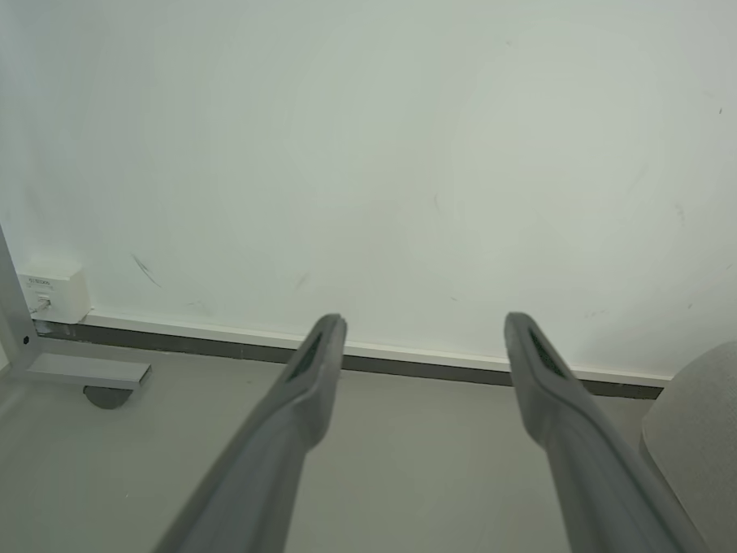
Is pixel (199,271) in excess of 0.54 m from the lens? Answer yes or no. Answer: Yes
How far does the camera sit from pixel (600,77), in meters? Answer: 0.54
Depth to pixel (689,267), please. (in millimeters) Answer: 669
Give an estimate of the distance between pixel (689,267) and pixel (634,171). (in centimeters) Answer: 24
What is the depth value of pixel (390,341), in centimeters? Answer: 77
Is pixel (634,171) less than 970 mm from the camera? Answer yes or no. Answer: Yes
